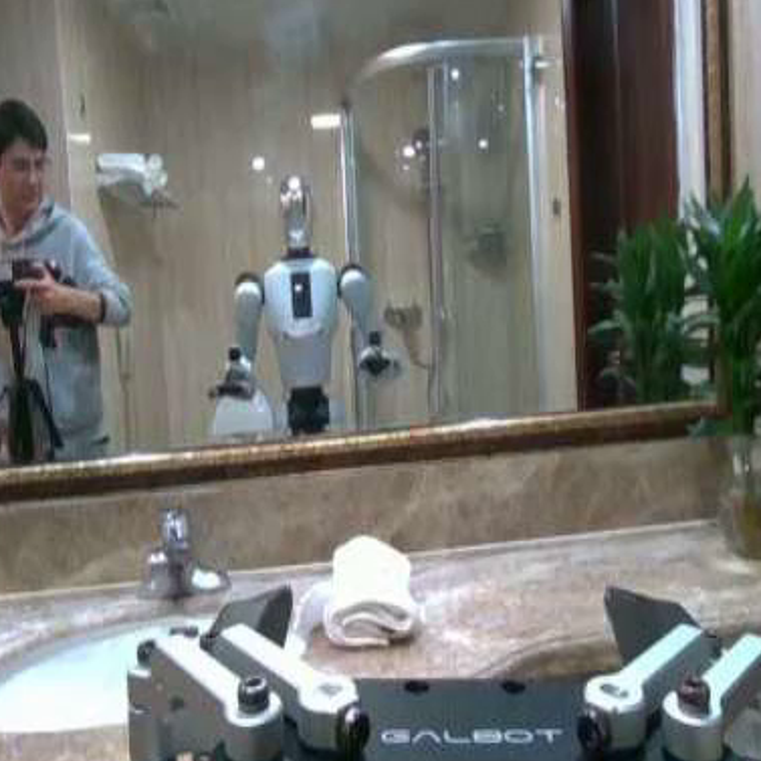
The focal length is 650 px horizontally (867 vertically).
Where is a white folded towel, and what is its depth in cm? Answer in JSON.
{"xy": [368, 592], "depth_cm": 84.8}
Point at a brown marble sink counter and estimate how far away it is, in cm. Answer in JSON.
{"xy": [572, 600], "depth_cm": 92.9}
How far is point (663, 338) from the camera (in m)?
1.29
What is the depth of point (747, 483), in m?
0.99
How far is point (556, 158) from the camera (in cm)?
249.9
